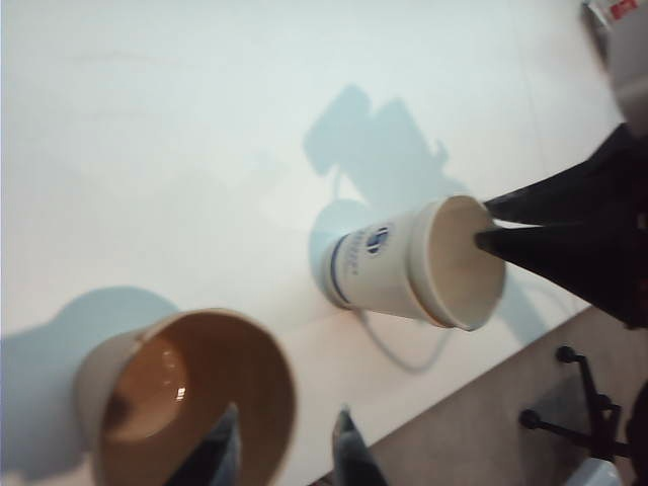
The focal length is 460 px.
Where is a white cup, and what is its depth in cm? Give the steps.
Pixel: (415, 265)
Edge pixels: (397, 216), (430, 322)
Apparent size = sqrt((430 - 397)^2 + (322 - 216)^2) = 111 px
True size ≈ 6.3 cm
Depth = focal length * true size / apparent size = 460 * 6.3 / 111 = 26.1 cm
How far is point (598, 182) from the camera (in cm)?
24.4
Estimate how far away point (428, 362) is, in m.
0.370
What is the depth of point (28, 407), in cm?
20.4
